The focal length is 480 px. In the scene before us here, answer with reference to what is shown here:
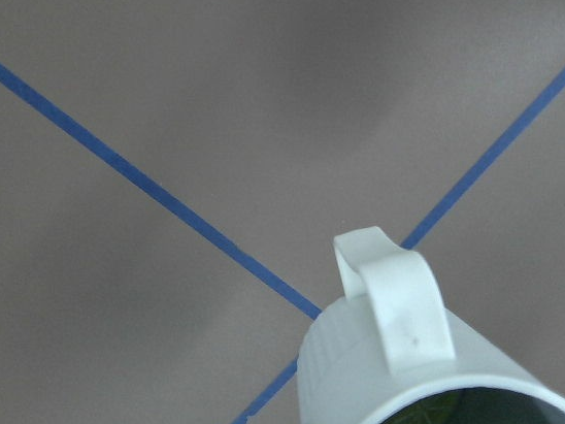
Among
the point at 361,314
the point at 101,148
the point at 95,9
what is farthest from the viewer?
the point at 101,148

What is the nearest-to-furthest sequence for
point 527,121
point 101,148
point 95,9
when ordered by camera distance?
point 95,9 < point 101,148 < point 527,121

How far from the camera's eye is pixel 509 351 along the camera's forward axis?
1.296 ft

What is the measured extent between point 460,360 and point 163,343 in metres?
0.272

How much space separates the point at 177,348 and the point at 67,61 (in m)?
0.216

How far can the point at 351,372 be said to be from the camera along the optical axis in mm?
144

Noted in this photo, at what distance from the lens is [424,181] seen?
0.346m

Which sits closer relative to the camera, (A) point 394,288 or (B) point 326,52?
(A) point 394,288

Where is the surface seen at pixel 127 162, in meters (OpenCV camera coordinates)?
(-0.105, -0.033, 0.322)

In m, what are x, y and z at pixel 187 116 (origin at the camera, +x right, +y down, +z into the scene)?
(-0.063, -0.064, 0.317)

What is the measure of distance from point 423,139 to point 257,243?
139mm

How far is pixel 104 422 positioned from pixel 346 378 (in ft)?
0.998

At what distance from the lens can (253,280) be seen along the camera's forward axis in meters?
0.355

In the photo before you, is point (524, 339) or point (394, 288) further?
point (524, 339)

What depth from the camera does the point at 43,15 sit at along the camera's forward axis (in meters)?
0.292

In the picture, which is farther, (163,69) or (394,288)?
(163,69)

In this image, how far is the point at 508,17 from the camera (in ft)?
1.048

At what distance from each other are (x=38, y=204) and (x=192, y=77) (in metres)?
0.136

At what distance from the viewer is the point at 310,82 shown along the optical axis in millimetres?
319

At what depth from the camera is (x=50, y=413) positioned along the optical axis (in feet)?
1.211

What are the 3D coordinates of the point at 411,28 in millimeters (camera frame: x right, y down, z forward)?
(85, -121, 316)

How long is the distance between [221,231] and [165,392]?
0.139m

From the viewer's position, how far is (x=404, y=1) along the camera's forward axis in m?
0.310
